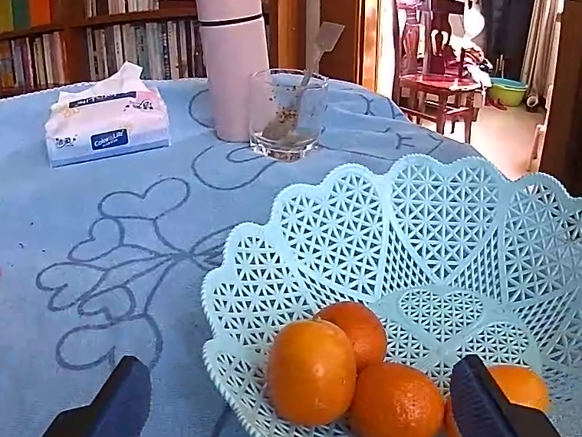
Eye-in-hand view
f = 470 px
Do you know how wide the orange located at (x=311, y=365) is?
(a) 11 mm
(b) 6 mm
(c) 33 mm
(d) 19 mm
(c) 33 mm

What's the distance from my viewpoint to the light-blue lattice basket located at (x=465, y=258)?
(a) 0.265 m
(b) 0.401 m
(a) 0.265 m

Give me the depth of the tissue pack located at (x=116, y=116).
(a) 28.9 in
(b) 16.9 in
(b) 16.9 in

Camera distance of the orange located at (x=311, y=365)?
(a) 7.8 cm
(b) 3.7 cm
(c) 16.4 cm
(c) 16.4 cm

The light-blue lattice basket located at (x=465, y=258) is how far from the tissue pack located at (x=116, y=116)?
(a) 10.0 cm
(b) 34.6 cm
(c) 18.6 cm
(b) 34.6 cm

